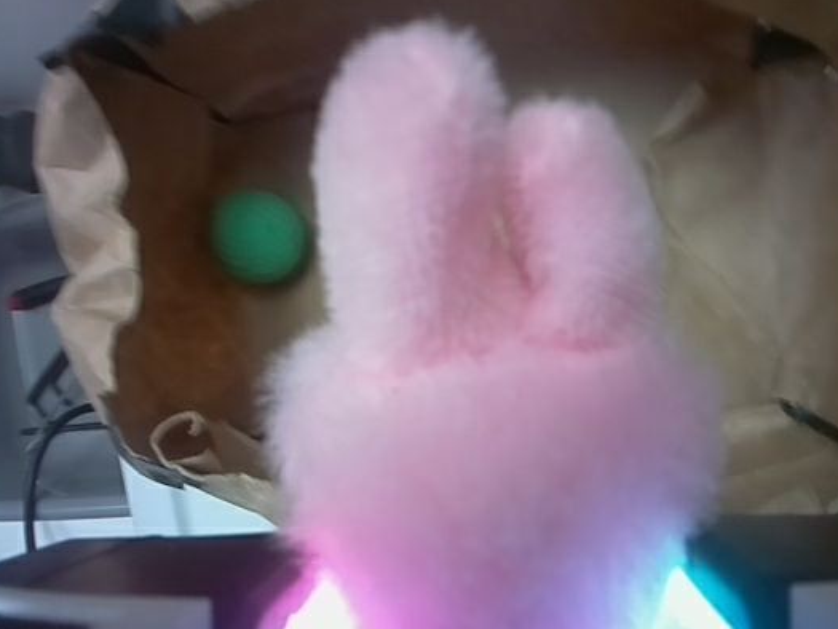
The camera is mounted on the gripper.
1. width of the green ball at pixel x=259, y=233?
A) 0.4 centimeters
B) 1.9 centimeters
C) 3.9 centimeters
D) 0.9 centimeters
C
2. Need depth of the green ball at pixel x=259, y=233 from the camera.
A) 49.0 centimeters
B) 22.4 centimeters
B
